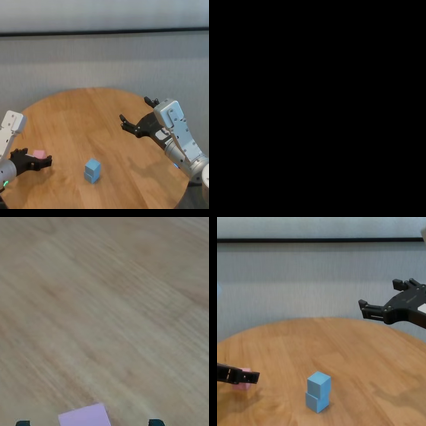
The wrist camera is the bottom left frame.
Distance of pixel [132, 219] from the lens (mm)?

That's 355 millimetres.

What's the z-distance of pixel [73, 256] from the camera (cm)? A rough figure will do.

Approximately 31 centimetres.

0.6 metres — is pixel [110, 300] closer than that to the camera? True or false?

True

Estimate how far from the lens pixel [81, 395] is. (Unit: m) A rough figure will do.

I'd estimate 0.22 metres.

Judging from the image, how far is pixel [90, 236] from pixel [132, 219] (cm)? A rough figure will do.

Straight line: 6 centimetres.

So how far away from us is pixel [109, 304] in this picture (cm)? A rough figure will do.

27 centimetres or so.

